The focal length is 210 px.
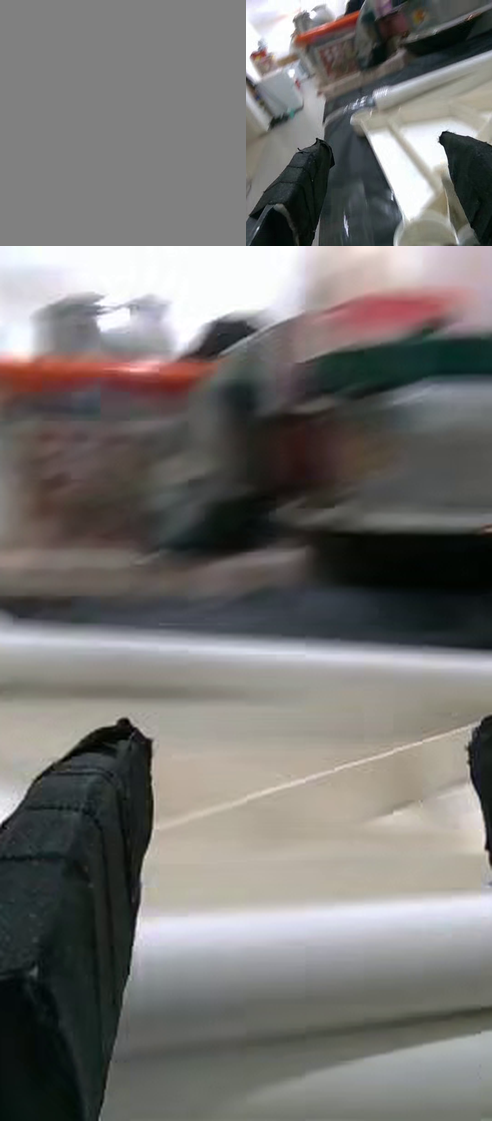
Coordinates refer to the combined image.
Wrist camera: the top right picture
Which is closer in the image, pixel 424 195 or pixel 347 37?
pixel 424 195

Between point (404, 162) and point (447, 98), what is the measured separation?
0.692 feet

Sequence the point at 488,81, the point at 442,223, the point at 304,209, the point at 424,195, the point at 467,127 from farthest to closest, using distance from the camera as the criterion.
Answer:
the point at 488,81, the point at 467,127, the point at 424,195, the point at 442,223, the point at 304,209

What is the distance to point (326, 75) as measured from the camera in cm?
112.4

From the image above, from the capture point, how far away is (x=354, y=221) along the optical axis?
0.28m

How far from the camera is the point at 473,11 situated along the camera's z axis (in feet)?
2.71

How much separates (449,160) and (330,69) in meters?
1.09

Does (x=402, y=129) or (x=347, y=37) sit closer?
(x=402, y=129)

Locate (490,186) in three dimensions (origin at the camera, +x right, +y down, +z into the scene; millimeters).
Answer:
(40, 21, 67)

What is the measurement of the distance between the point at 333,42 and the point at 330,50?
39mm

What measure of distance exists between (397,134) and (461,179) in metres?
0.32

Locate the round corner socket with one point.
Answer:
(423, 231)

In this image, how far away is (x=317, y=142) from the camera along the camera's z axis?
0.10 metres

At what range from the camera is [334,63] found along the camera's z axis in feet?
3.63

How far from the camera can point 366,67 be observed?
1130mm

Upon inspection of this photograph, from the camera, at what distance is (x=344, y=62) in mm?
1117

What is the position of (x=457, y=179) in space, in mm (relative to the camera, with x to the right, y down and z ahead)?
(39, 25, 91)

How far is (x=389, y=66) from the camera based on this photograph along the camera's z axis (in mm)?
1156
